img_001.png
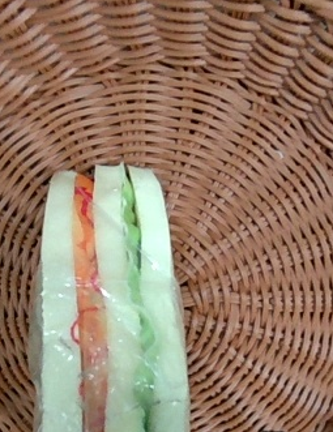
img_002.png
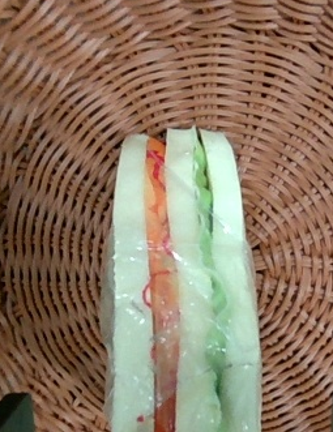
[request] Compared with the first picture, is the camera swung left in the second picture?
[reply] Yes
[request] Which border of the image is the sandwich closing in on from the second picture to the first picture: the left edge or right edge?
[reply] Left edge
